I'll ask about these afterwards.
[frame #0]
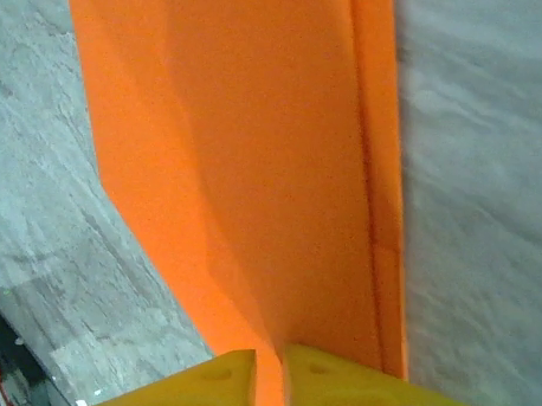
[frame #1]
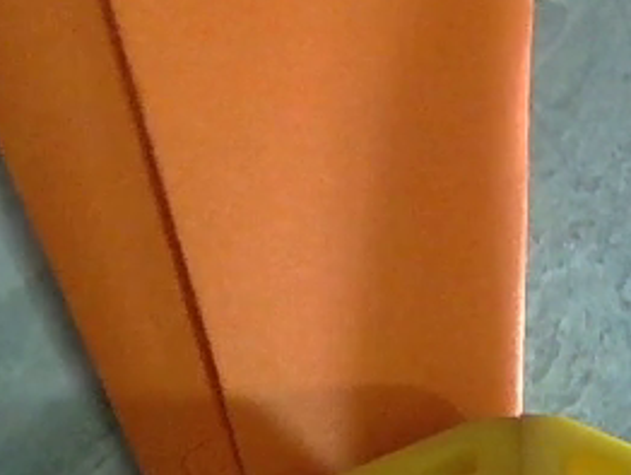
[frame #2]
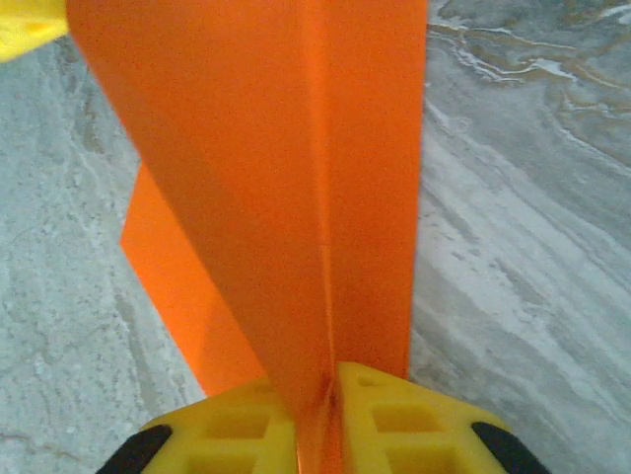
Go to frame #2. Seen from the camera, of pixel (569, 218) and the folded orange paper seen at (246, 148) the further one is the folded orange paper seen at (246, 148).
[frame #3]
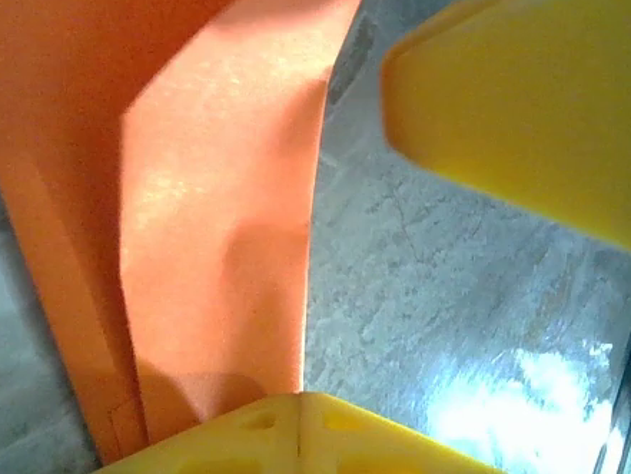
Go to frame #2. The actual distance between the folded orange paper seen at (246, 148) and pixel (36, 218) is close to 9.4 centimeters.
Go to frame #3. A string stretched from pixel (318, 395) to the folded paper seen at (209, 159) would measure 4.0 centimeters.
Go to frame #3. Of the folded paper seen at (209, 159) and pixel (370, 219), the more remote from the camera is pixel (370, 219).
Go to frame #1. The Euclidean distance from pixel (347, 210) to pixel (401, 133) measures 0.9 centimeters.
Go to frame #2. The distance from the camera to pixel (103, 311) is 12.6 centimeters.
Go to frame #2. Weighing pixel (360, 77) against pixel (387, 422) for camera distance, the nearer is pixel (387, 422).
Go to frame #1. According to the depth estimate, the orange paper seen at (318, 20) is 8.0 centimeters from the camera.
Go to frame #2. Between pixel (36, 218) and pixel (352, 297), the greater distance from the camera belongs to pixel (36, 218).
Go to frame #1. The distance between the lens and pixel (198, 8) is 7.4 centimeters.
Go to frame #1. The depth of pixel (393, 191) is 8.7 centimeters.
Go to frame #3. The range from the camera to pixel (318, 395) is 8.9 centimeters.
